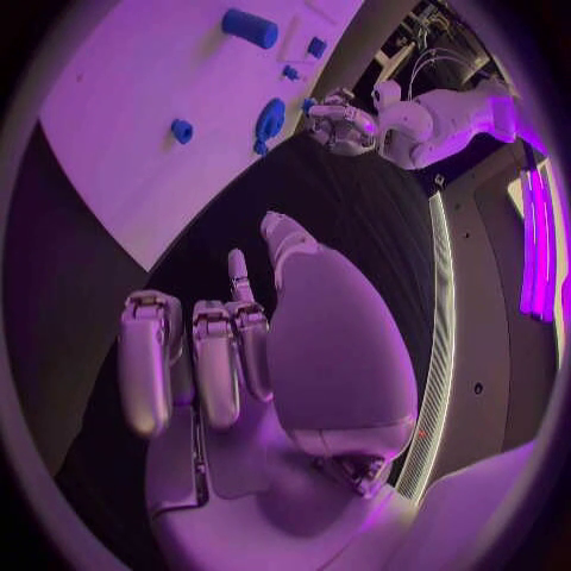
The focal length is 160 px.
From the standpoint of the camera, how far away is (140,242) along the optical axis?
133 mm

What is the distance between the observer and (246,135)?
19.2 cm

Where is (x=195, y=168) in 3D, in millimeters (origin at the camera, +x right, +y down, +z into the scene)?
(-98, -107, 151)

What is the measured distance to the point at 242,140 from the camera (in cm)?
19.4

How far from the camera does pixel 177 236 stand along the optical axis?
0.671 ft

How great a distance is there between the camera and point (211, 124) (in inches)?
4.81

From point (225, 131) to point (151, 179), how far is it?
9.9cm

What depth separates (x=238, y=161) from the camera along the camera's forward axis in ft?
0.739

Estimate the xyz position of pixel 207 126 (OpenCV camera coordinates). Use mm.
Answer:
(-74, -126, 121)

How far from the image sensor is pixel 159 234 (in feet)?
0.532

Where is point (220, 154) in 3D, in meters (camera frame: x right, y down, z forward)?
(-0.079, -0.136, 0.174)

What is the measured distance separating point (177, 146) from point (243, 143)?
0.125 m

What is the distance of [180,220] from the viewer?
0.617ft

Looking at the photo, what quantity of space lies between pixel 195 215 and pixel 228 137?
0.107 meters

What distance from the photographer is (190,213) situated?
7.97 inches
